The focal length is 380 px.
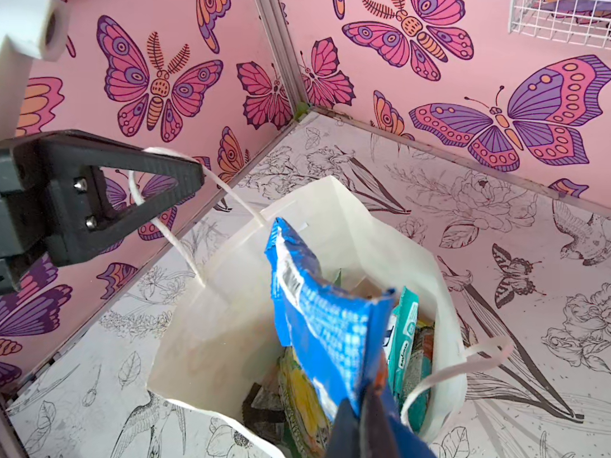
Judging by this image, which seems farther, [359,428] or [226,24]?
[226,24]

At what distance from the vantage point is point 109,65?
23.70 inches

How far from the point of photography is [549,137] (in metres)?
0.530

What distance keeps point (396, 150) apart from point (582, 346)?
0.425 m

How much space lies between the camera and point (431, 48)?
570 millimetres

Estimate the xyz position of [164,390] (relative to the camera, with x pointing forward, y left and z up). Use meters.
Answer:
(0.285, 0.094, -0.103)

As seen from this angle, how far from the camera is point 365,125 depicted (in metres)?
0.793

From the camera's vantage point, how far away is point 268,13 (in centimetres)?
74.1

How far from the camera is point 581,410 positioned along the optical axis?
1.317 feet

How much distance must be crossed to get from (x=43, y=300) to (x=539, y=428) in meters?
0.736

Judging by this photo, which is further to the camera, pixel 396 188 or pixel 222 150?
pixel 222 150

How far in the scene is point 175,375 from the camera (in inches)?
11.77

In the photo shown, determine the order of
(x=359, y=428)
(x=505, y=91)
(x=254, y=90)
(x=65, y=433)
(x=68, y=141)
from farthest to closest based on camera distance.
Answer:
(x=254, y=90)
(x=65, y=433)
(x=505, y=91)
(x=68, y=141)
(x=359, y=428)

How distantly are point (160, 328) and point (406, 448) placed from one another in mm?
606

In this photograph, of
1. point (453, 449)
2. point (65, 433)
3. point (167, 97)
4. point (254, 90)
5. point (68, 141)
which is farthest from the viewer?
point (254, 90)

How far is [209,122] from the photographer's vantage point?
765 mm

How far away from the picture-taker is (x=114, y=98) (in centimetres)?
62.7

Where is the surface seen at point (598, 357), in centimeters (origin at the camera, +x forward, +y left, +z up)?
(42.2, -35.6, -14.6)

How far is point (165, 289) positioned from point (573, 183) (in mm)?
687

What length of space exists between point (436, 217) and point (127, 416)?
519mm

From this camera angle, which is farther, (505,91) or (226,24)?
(226,24)

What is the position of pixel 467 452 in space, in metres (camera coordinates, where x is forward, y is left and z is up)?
(0.416, -0.183, -0.233)

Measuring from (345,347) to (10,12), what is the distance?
22.3cm
